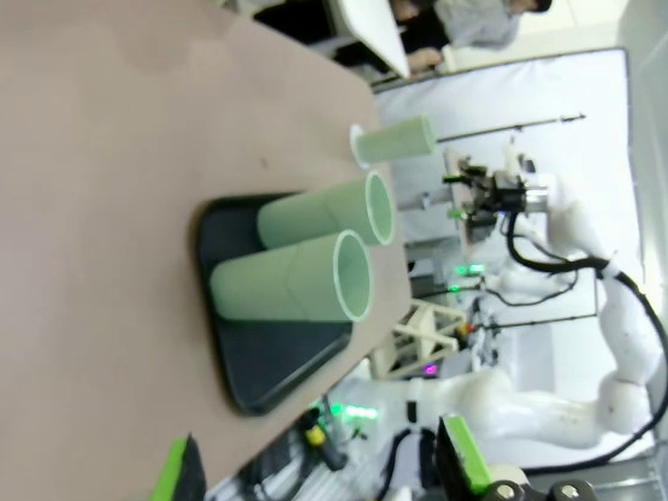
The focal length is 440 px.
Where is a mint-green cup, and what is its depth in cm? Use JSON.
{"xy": [319, 280], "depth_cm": 38.8}
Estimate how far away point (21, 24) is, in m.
0.291
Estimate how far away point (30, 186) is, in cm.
30.7
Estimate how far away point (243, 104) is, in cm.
56.7
